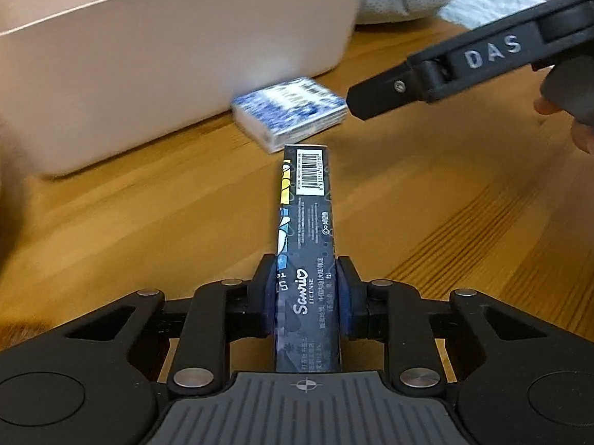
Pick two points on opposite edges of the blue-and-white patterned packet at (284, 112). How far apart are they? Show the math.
Physical size ≈ 6.5 cm
Edge pixels: (243, 131), (331, 91)
Size in pixels = √((331 − 243)² + (131 − 91)²) = 97 px
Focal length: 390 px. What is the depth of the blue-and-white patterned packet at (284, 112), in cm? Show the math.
Distance = focal length × physical size ÷ size in pixels = 390 × 6.5 ÷ 97 = 26.1 cm
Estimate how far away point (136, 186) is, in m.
0.216
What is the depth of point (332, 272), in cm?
13.2
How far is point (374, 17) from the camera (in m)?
0.376
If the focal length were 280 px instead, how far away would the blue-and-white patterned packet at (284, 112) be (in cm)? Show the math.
Distance = focal length × physical size ÷ size in pixels = 280 × 6.5 ÷ 97 = 18.8 cm
